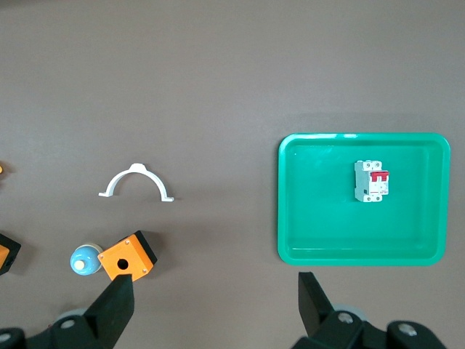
The width of the green tray at x=363, y=137 is 13.2 in.
